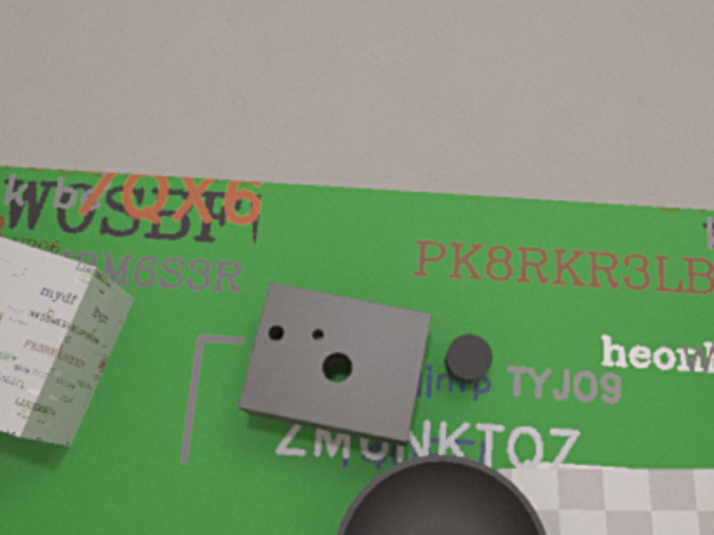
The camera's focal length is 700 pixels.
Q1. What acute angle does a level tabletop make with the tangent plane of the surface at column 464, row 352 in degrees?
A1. 0

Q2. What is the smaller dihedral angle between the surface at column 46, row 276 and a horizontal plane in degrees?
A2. 0

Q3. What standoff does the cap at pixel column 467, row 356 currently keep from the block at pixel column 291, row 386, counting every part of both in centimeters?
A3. 1

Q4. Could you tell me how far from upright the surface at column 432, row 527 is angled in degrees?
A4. 90

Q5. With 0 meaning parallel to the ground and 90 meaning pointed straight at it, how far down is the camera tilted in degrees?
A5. 71

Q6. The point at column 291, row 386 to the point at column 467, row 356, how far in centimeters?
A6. 9

